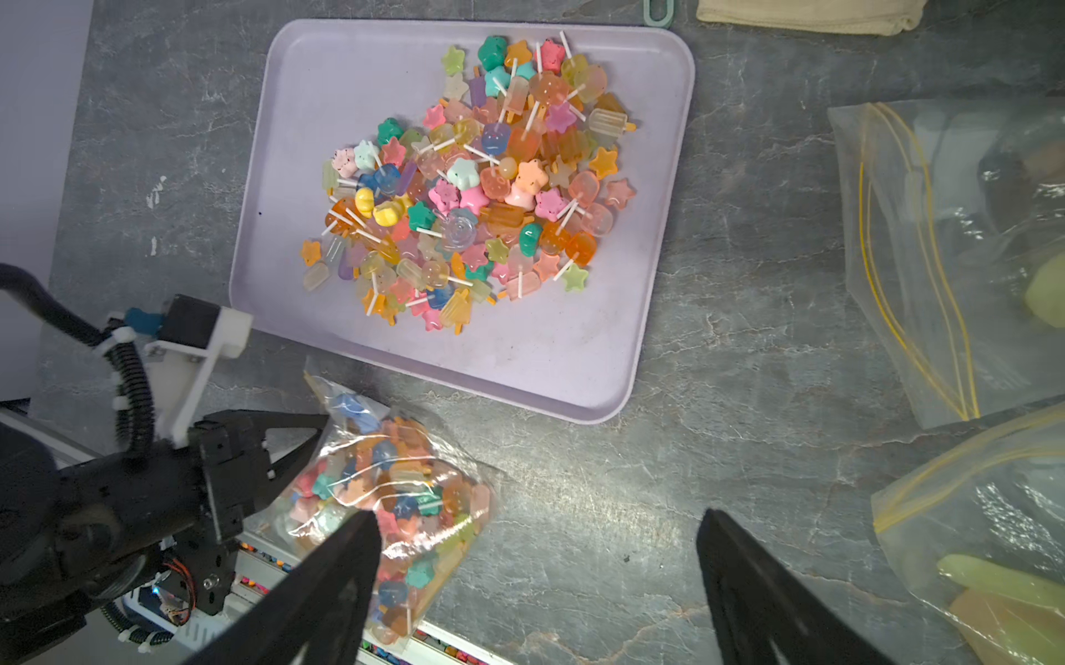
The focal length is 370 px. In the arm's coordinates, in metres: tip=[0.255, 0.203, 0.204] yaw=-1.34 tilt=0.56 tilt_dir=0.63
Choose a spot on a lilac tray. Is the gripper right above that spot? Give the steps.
Lilac tray: at (545, 354)
Where the gripper would land: (596, 410)
Gap right in the picture ≈ -0.040 m
Gap up in the picture ≈ 0.039 m
Picture right, in the arm's axes = (cos(yaw), sin(yaw)) = (cos(-1.34), sin(-1.34)) = (0.229, -0.973)
Picture up, in the arm's axes = (-sin(yaw), cos(yaw)) = (0.973, 0.229)
Move = gap right · picture right + gap up · picture up = -0.040 · (0.229, -0.973) + 0.039 · (0.973, 0.229) = (0.029, 0.048) m
Target = tip + move = (0.255, 0.203) + (0.029, 0.048) = (0.284, 0.251) m
Length of the move = √(0.029² + 0.048²) = 0.056 m
Lined up (within 0.02 m)? 0.056 ≥ 0.02, so no
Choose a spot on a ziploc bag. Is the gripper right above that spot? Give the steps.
Ziploc bag: at (952, 172)
Where the gripper would land: (596, 410)
Gap right in the picture ≈ 0.224 m
Gap up in the picture ≈ 0.152 m
Picture right, in the arm's axes = (cos(yaw), sin(yaw)) = (cos(-1.34), sin(-1.34)) = (0.229, -0.973)
Picture up, in the arm's axes = (-sin(yaw), cos(yaw)) = (0.973, 0.229)
Move = gap right · picture right + gap up · picture up = 0.224 · (0.229, -0.973) + 0.152 · (0.973, 0.229) = (0.199, -0.183) m
Target = tip + move = (0.255, 0.203) + (0.199, -0.183) = (0.454, 0.020) m
Length of the move = √(0.199² + (-0.183)²) = 0.270 m
Lined up (within 0.02 m)? 0.270 ≥ 0.02, so no
